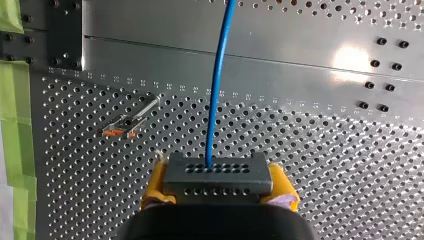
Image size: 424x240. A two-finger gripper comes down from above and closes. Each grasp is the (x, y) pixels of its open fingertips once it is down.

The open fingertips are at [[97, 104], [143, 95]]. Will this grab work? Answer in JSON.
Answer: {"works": false, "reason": "misses"}

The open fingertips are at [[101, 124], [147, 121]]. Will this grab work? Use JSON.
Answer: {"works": true}

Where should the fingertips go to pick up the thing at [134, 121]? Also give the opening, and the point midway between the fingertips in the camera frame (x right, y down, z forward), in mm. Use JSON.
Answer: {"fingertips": [[100, 108], [148, 143]], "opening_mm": 63, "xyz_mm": [-97, -3, 329]}

